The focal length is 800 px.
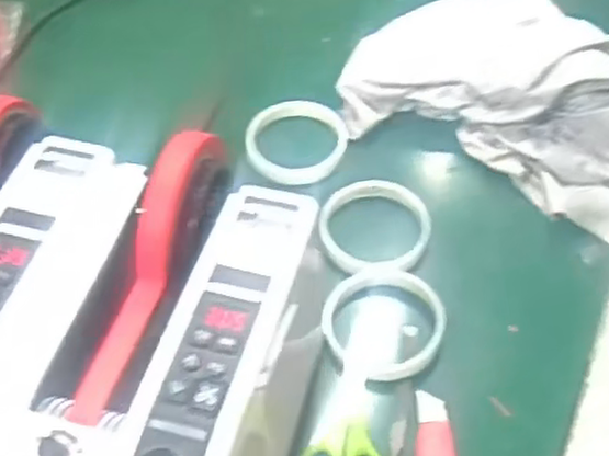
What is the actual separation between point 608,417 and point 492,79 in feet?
0.94

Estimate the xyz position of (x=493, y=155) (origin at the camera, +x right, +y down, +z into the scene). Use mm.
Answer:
(156, -60, 661)

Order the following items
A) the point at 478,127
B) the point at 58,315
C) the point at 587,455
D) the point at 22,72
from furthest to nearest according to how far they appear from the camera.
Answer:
the point at 22,72
the point at 478,127
the point at 587,455
the point at 58,315

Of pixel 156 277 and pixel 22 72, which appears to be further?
pixel 22 72

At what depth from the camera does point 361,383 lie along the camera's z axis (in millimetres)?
542

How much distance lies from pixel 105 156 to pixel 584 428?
358mm

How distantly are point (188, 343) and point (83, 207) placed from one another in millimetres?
119

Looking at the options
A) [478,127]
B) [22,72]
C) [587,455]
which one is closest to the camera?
[587,455]

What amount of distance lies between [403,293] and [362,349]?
0.06 m

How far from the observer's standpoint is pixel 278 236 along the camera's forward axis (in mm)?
455

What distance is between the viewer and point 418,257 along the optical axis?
615 millimetres

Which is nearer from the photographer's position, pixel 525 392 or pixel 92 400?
pixel 92 400

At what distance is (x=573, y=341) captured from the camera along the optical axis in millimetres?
572

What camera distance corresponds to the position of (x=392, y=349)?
1.837 feet

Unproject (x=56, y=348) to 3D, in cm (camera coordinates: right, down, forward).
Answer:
(-13.0, 6.3, 41.4)

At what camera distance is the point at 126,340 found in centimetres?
43.1

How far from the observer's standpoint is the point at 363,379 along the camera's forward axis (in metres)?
0.54

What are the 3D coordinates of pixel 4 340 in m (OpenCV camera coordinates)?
(-0.157, 0.059, 0.416)

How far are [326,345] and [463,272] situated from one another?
125 millimetres

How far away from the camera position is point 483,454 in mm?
518

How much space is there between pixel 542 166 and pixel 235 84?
0.29m

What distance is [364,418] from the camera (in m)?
0.53
